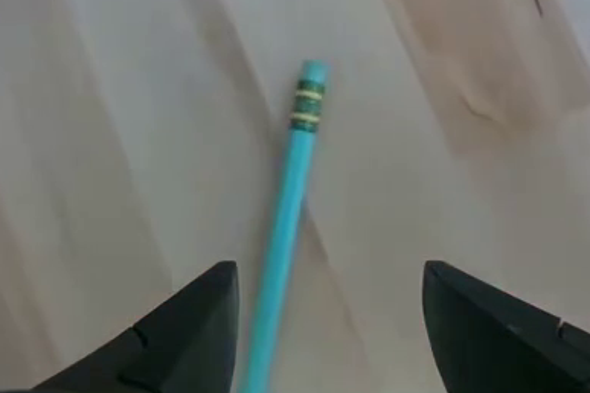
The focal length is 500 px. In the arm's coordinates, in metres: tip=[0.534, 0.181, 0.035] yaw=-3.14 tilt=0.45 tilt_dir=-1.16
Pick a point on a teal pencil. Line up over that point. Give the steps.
Teal pencil: pixel (279, 252)
Spot straight below the gripper: (353, 265)
Offset right in the image ≈ -0.021 m
Offset up in the image ≈ 0.004 m
Image right, in the arm's axes = (cos(yaw), sin(yaw)) = (cos(-3.14), sin(-3.14)) = (-1.000, -0.002)
Image up, in the arm's axes = (-sin(yaw), cos(yaw)) = (0.002, -1.000)
Move = offset right * image right + offset up * image up = -0.021 * (-1.000, -0.002) + 0.004 * (0.002, -1.000) = (0.021, -0.004) m
Target = tip + move = (0.534, 0.181) + (0.021, -0.004) = (0.555, 0.177) m
Length of the move = sqrt(0.021^2 + (-0.004)^2) = 0.021 m
Lined up before the move (within 0.02 m)? 0.021 >= 0.02, so no
